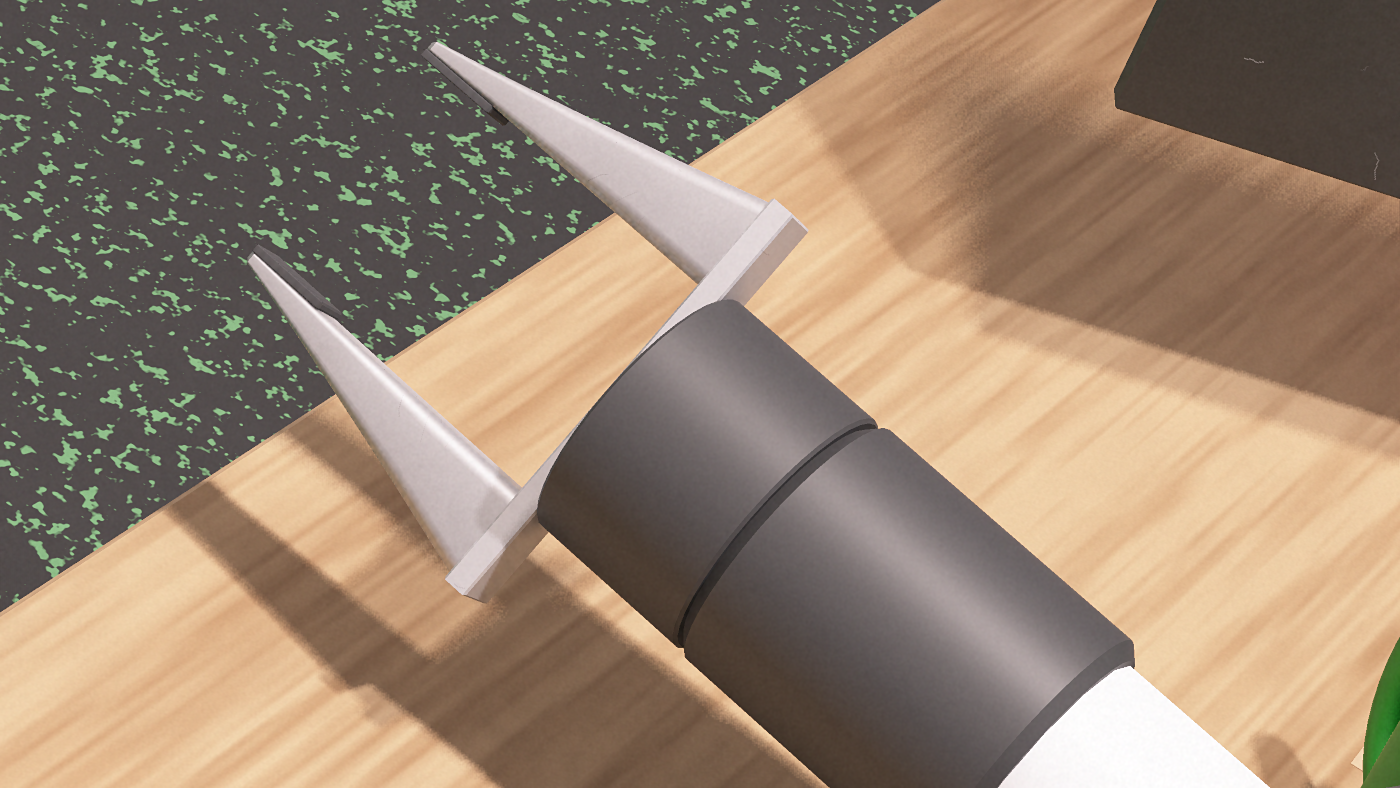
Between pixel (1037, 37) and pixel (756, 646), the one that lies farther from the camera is pixel (1037, 37).
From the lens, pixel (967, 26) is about 1.303 metres away.
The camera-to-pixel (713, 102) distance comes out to 2.871 metres.
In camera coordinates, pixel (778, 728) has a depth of 0.937 metres.
